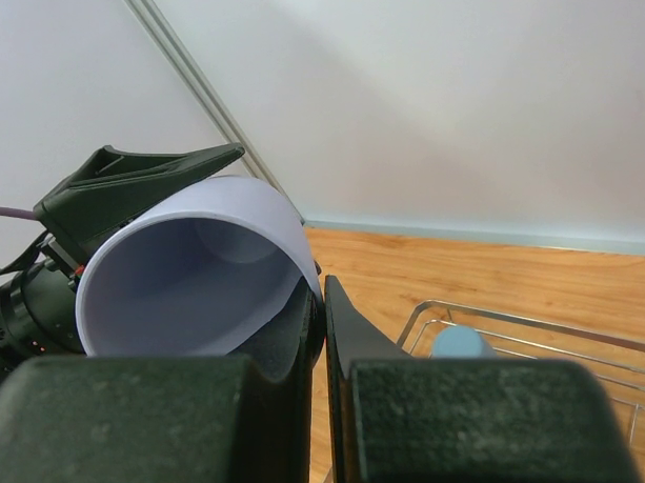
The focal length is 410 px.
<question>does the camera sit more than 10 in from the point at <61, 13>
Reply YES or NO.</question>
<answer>YES</answer>
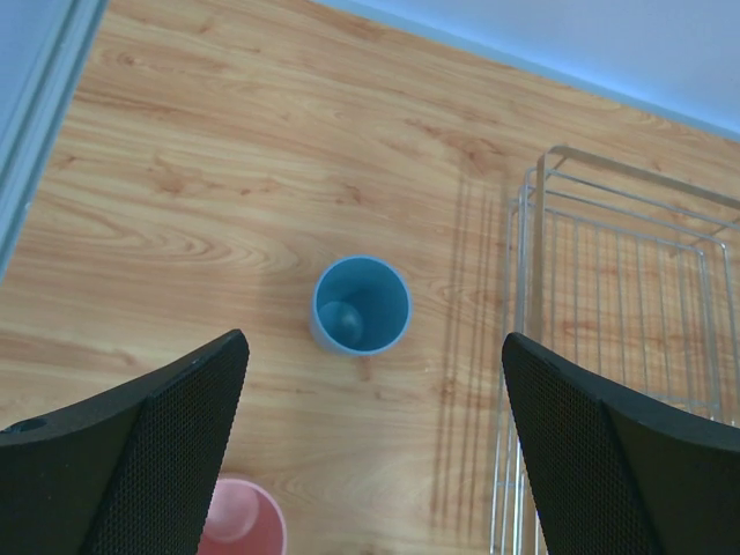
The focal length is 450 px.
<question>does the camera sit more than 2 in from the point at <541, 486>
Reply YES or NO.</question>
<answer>YES</answer>
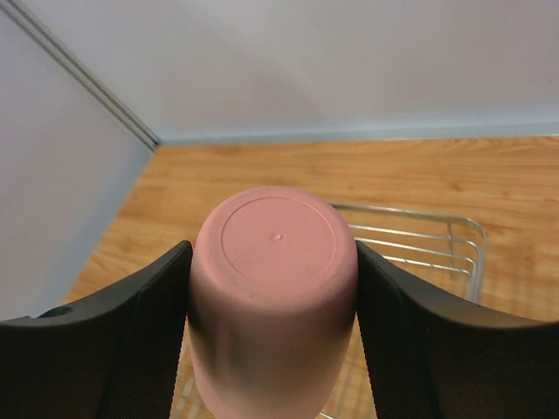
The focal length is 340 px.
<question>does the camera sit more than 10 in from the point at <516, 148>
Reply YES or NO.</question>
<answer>YES</answer>
